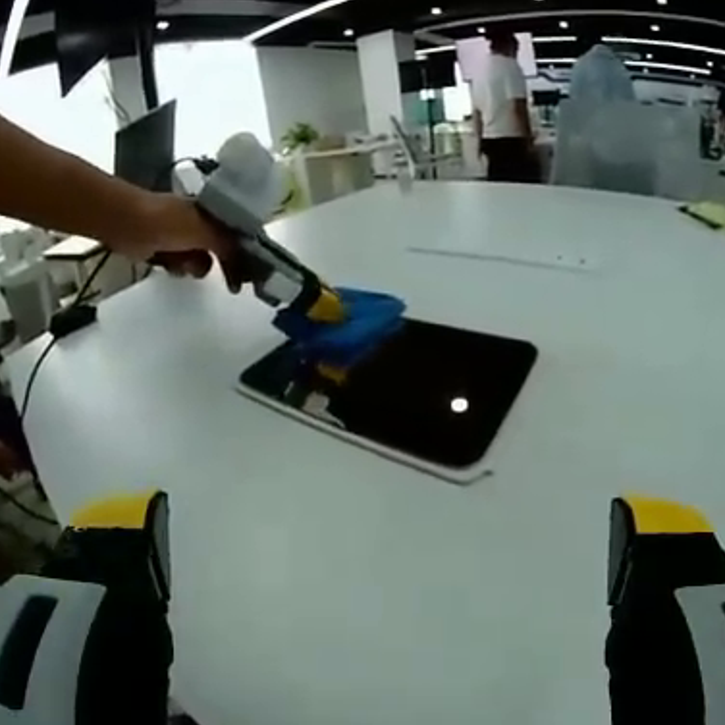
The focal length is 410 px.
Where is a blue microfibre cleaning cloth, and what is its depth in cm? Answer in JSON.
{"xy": [336, 346], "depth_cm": 35.9}
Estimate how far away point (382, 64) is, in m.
5.071
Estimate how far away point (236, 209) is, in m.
0.309
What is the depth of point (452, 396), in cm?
29.1
